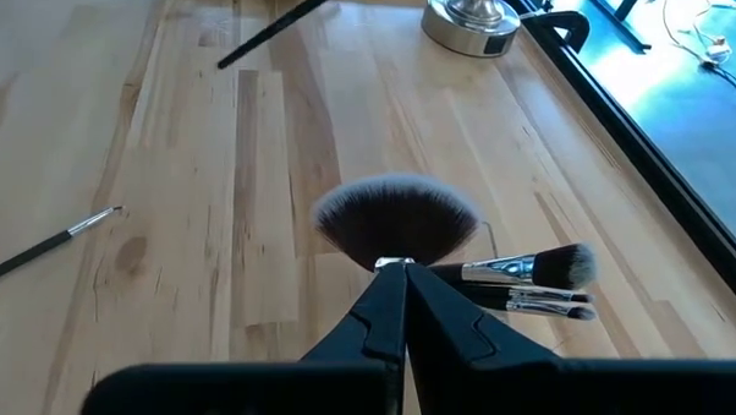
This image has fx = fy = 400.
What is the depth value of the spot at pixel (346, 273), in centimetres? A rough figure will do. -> Around 29 cm.
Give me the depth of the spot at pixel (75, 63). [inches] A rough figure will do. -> Looks like 15 in.
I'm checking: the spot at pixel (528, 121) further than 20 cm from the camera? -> yes
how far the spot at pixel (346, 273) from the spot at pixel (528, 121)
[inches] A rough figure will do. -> Around 11 in, point to point.
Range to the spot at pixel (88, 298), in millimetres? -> Somewhere near 247 mm.
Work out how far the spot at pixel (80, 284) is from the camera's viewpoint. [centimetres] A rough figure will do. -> 25 cm from the camera.
